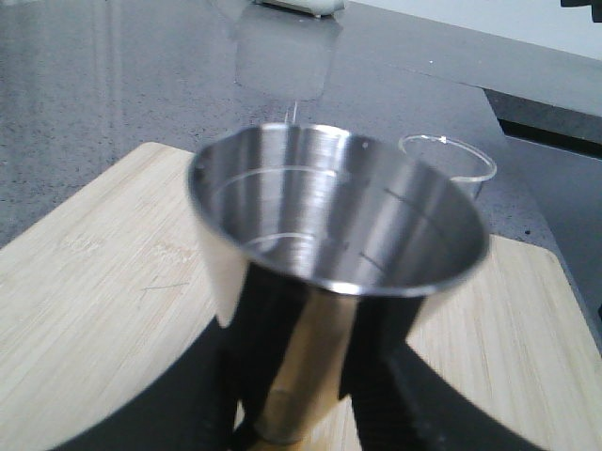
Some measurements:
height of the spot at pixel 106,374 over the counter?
1.8cm
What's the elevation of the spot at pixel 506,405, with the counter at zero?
2.0cm
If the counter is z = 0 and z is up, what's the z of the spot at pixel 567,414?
2.0cm
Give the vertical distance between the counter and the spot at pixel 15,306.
1.8cm
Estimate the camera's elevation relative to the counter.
16.9cm
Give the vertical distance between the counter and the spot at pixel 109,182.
1.8cm
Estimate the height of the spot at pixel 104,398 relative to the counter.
1.8cm
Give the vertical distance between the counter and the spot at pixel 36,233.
1.9cm
